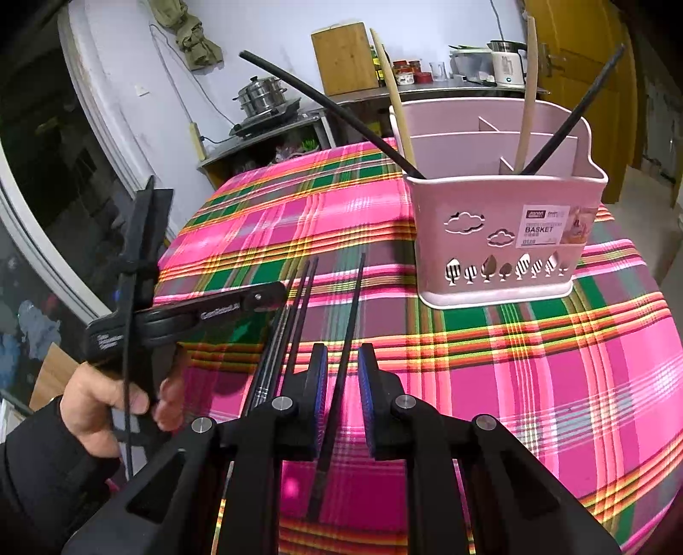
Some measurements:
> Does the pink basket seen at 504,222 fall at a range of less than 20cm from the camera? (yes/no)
Yes
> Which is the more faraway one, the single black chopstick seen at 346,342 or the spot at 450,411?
The single black chopstick seen at 346,342
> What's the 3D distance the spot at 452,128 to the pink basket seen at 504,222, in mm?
Around 101mm
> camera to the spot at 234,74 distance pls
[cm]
Around 116.1cm
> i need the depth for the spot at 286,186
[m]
Around 0.449m
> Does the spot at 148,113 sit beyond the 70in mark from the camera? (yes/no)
No
